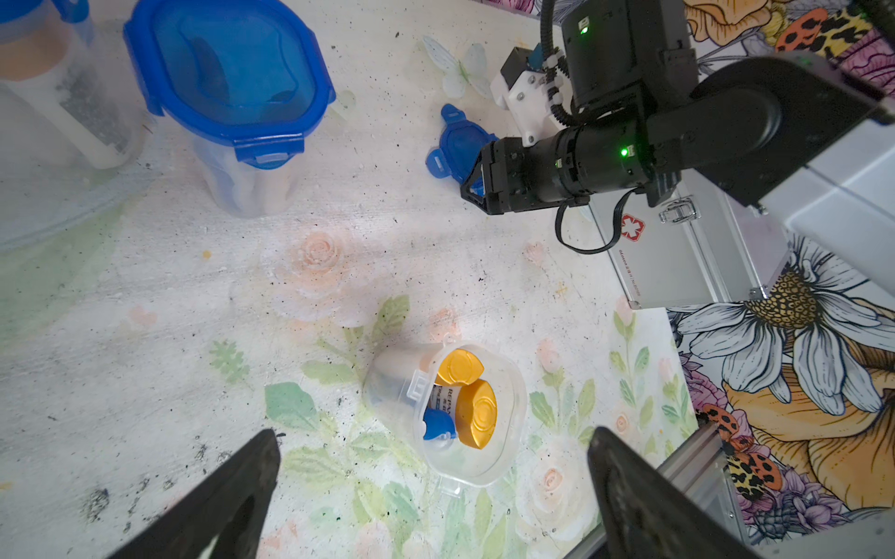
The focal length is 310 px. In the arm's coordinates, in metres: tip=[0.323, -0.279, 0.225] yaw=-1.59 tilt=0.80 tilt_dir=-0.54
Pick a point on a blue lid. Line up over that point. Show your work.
Blue lid: pixel (464, 138)
Where the gripper would land: (328, 375)
Gap right in the picture ≈ 0.145 m
Gap up in the picture ≈ 0.262 m
Picture right, in the arm's axes = (cos(yaw), sin(yaw)) = (cos(-1.59), sin(-1.59)) = (-0.019, -1.000)
Picture up, in the arm's axes = (-sin(yaw), cos(yaw)) = (1.000, -0.019)
Move = gap right * picture right + gap up * picture up = 0.145 * (-0.019, -1.000) + 0.262 * (1.000, -0.019) = (0.259, -0.150) m
New position = tip + move = (0.323, -0.279) + (0.259, -0.150) = (0.582, -0.429) m
Length of the move = sqrt(0.259^2 + (-0.150)^2) = 0.299 m
Lined up already (within 0.02 m)? 0.299 >= 0.02, so no
